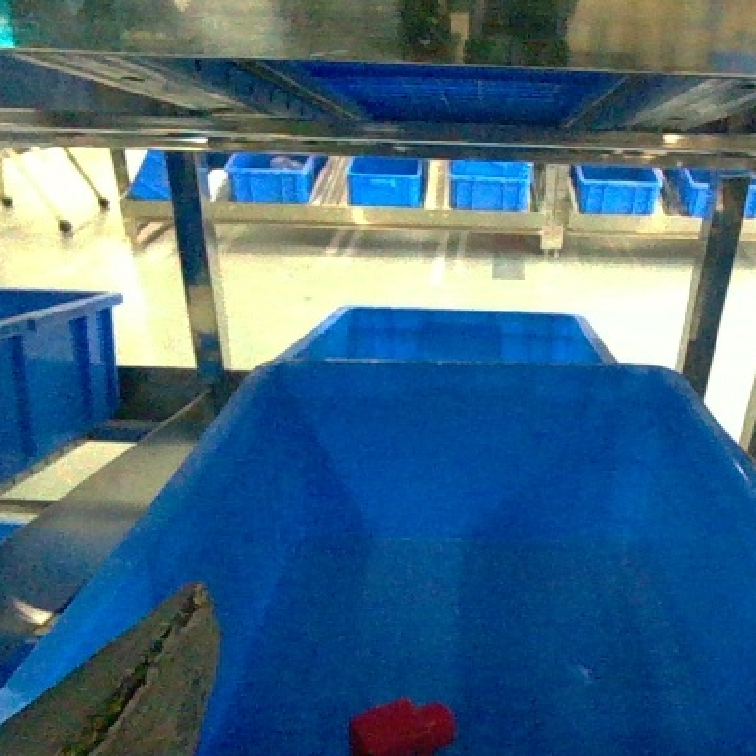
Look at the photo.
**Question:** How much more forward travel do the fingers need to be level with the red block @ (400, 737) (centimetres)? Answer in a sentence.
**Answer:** Only counting the approach direction, the red block @ (400, 737) is forward of the fingertip plane by 21.1 cm.

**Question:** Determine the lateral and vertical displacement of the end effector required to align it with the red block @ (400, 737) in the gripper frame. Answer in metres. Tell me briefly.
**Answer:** Go 0.043 m left and 0.277 m down.

